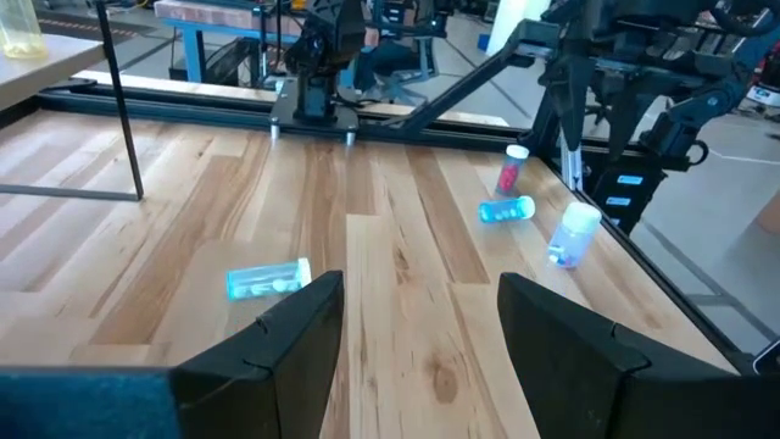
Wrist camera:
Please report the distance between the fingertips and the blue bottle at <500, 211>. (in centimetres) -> 36.1 centimetres
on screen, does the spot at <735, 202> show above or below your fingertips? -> above
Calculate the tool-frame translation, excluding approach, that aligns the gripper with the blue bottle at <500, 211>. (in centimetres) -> right by 11.2 centimetres, down by 8.7 centimetres
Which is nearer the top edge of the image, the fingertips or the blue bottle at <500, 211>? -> the blue bottle at <500, 211>
